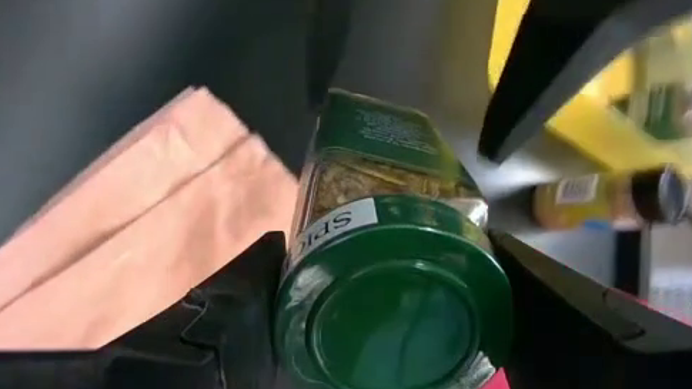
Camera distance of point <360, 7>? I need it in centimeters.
32.6 cm
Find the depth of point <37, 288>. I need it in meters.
0.202 m
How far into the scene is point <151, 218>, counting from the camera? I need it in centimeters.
23.0 cm
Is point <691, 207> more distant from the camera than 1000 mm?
yes
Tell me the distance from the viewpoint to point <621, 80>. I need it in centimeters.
51.7 cm
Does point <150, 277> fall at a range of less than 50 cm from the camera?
yes
